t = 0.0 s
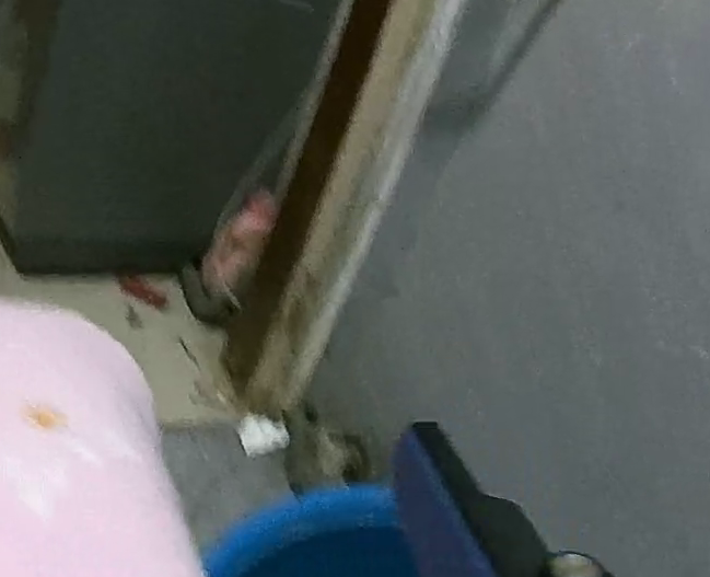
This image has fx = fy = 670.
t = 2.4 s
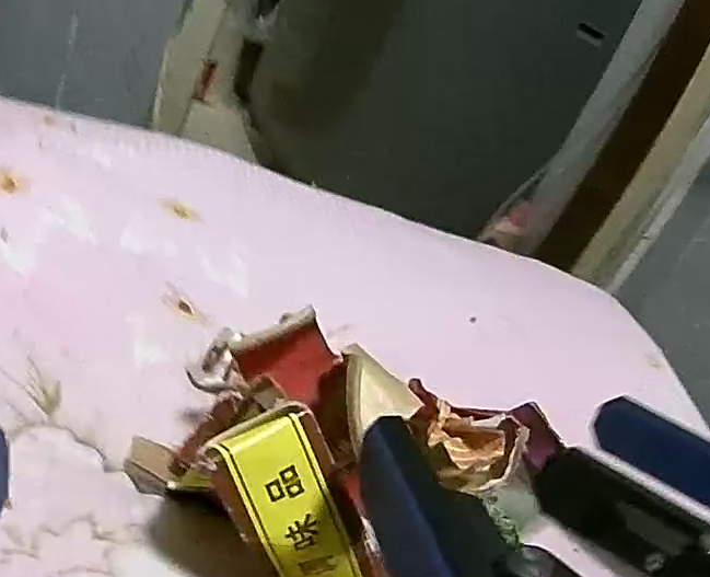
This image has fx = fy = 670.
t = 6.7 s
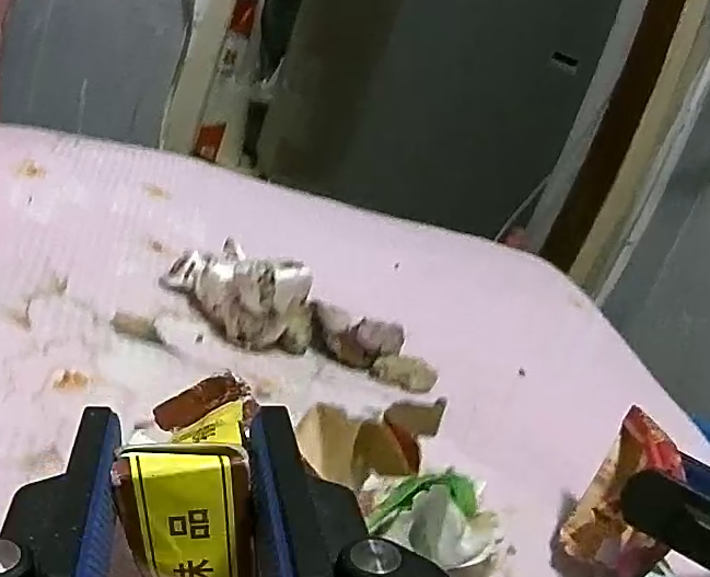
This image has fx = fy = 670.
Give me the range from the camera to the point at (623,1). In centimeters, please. 126.6 cm
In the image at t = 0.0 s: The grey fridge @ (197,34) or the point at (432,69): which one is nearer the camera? the point at (432,69)
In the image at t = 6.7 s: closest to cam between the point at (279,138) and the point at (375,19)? the point at (375,19)
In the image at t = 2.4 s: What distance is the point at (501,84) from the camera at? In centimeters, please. 119.6 cm
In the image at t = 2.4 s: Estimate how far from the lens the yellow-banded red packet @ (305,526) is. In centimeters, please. 12.5 cm
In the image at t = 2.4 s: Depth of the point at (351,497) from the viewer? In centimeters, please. 13.1 cm
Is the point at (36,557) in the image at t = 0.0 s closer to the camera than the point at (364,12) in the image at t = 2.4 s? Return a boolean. true
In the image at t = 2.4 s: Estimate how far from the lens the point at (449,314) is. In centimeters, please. 29.7 cm
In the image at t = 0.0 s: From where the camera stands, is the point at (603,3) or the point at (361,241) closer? the point at (603,3)
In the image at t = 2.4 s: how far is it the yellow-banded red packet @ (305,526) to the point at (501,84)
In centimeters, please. 118.4 cm
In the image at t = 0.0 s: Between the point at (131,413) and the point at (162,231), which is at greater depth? the point at (162,231)
